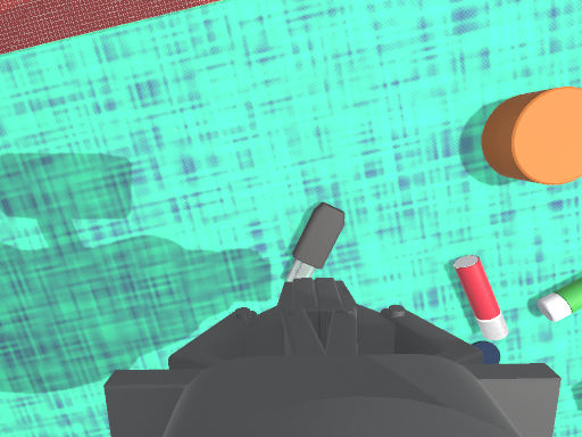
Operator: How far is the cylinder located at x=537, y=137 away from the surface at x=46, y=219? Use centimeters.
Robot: About 26.3 centimeters, straight-line.
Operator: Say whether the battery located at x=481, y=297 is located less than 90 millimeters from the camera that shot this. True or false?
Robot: False
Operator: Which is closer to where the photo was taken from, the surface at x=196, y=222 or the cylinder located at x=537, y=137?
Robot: the cylinder located at x=537, y=137
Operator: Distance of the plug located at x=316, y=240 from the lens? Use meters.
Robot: Roughly 0.204 meters.
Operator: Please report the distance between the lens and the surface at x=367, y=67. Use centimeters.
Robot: Roughly 19.5 centimeters.
